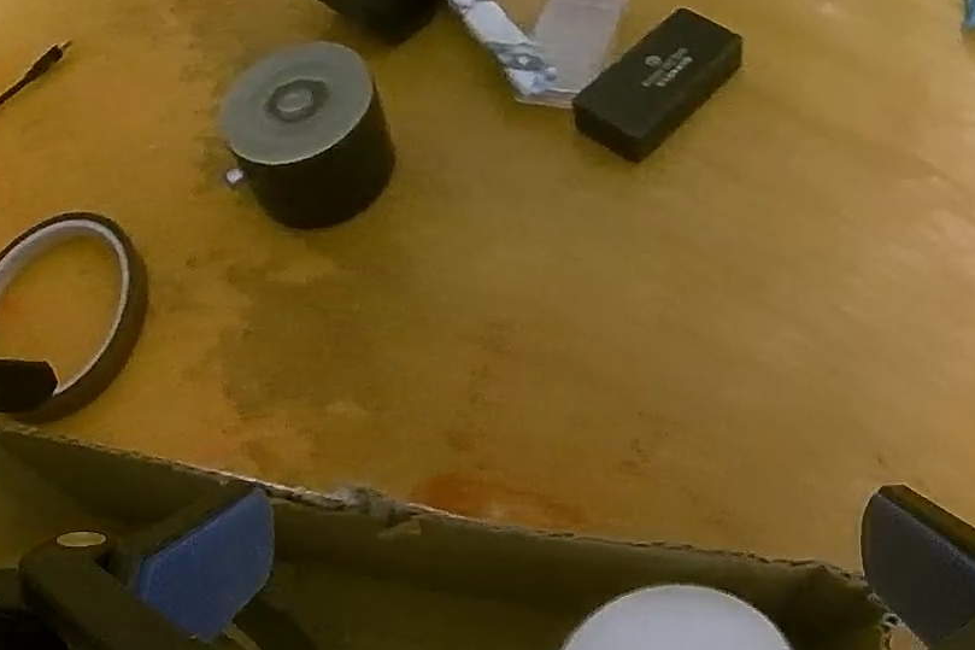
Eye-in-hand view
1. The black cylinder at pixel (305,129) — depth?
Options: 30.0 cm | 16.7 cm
30.0 cm
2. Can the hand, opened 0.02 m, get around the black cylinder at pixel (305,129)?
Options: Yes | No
No
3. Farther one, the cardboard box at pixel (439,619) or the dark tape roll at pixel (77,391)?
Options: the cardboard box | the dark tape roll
the dark tape roll
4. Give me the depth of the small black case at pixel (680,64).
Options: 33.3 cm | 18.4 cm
33.3 cm
